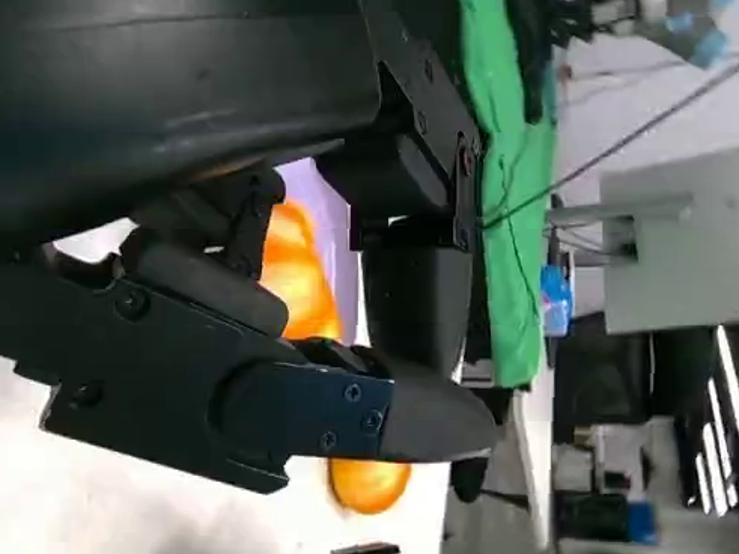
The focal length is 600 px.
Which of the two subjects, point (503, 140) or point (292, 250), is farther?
point (503, 140)

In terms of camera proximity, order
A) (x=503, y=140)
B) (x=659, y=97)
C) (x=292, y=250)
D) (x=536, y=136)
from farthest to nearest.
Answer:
(x=659, y=97) → (x=536, y=136) → (x=503, y=140) → (x=292, y=250)

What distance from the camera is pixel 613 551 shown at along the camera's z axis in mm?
4195

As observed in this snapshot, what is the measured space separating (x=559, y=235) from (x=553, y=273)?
0.286m

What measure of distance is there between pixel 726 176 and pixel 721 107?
1.663 ft

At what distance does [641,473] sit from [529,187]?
14.244 ft

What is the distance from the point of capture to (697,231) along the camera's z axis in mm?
1211

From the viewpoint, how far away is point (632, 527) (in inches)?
165.60

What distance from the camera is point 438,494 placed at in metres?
0.696

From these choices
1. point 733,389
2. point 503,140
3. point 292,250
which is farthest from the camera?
point 733,389

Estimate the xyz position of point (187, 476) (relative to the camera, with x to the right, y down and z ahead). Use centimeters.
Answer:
(-8.9, 9.9, 29.3)

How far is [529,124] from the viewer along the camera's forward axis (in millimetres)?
946

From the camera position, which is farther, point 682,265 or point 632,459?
point 632,459

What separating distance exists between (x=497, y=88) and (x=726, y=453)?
4.666 metres

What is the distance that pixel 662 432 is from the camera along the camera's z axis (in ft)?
14.485

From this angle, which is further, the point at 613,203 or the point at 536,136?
the point at 613,203

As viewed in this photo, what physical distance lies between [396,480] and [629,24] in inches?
33.59

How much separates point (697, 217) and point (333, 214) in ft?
3.540

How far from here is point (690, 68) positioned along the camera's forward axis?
5.341ft

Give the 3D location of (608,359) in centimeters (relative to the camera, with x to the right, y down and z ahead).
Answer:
(81.0, 27.9, 197.8)

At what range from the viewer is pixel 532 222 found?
0.938 meters

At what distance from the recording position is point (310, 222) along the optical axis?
41.2 centimetres

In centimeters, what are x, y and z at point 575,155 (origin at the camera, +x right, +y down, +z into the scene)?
(64.7, -38.2, 184.0)
